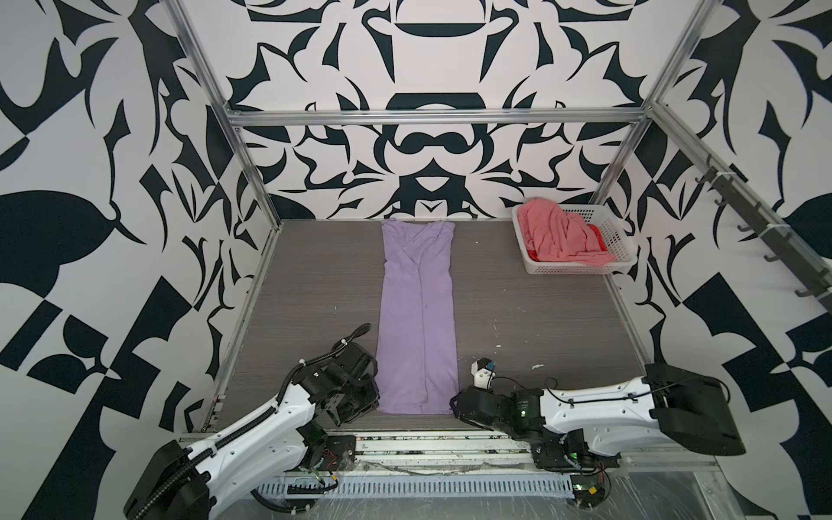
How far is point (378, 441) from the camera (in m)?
0.78
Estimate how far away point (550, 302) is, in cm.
103.1
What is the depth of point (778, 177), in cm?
61.1
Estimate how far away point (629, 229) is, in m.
1.04
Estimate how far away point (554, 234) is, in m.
1.09
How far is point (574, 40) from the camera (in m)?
0.82
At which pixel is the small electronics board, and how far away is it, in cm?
(586, 488), 71.7 cm
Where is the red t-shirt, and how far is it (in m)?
(602, 243), 1.091 m
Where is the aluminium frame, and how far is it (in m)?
(662, 117), 0.867 m
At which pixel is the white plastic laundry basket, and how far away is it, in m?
(616, 242), 1.077 m
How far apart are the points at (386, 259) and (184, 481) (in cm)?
76.3
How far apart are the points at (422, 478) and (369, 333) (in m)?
0.34
